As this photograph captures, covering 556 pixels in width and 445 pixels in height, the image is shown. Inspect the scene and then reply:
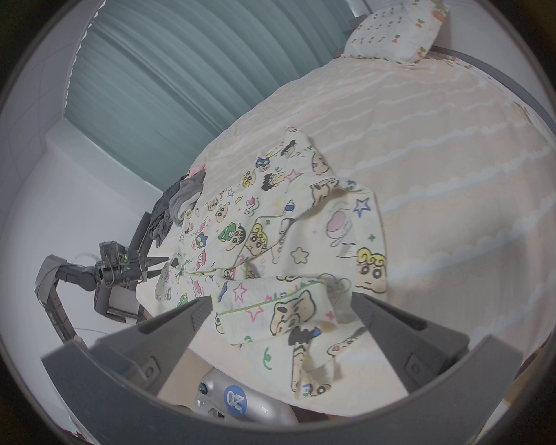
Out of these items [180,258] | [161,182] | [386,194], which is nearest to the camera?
[386,194]

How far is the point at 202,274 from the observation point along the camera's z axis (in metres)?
0.28

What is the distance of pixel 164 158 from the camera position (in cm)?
166.9

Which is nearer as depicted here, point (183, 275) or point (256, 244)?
point (256, 244)

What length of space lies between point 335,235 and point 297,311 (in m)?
0.10

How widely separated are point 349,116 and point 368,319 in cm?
36.3

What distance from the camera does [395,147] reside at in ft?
0.56

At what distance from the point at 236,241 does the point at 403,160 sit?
0.955 ft

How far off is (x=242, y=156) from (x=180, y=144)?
1680 mm

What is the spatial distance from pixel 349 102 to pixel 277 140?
0.718 ft

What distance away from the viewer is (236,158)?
0.53m

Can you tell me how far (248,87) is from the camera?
1.08 metres

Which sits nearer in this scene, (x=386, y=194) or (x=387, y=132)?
(x=386, y=194)

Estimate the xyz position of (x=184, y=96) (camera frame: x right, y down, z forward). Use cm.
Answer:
(-92.9, -125.7, 105.7)

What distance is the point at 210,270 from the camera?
0.28 metres

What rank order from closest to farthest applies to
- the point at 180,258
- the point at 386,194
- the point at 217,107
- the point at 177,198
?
the point at 386,194, the point at 180,258, the point at 177,198, the point at 217,107

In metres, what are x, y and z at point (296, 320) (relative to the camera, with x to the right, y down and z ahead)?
(0.017, 0.087, 0.118)

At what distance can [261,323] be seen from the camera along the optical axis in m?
0.13

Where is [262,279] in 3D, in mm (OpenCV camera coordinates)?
(-19, 68, 173)

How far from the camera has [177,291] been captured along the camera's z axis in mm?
319

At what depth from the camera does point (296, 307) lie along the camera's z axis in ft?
0.41

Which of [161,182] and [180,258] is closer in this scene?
[180,258]

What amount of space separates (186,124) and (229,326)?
76.45 inches
